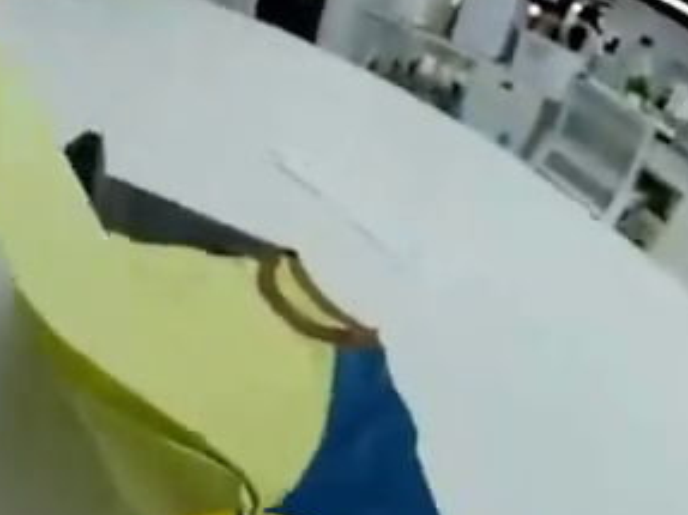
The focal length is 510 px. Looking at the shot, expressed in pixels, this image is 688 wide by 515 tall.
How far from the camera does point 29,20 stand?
99.0cm

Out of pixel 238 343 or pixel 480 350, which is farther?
pixel 480 350

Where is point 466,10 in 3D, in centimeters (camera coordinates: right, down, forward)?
(67.7, -124.4, 235.0)

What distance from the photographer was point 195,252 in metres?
0.458

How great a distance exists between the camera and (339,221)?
0.597 metres

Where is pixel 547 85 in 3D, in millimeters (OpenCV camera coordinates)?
(1019, -822, 2244)

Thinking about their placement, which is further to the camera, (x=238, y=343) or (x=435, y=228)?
(x=435, y=228)

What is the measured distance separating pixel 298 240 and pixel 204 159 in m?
0.186

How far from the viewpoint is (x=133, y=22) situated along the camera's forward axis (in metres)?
1.129

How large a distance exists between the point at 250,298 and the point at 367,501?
0.202 m

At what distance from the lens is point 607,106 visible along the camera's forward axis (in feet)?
6.384

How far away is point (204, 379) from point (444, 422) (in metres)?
0.196

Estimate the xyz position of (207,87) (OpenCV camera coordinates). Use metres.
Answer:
(-0.230, -0.304, 0.841)

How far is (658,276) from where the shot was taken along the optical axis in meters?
0.842

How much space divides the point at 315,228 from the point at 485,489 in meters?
0.330

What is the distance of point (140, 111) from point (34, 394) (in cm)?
51.7

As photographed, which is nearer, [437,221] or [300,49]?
[437,221]

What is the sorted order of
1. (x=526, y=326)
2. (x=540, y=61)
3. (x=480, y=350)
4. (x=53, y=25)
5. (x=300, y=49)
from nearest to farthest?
(x=480, y=350) < (x=526, y=326) < (x=53, y=25) < (x=300, y=49) < (x=540, y=61)

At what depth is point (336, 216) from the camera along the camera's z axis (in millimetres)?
603

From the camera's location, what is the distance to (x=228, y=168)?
2.028 ft

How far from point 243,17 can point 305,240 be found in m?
1.190

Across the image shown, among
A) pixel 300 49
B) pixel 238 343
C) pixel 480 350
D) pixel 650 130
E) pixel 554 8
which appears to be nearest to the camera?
pixel 238 343

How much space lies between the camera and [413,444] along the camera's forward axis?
36.4cm
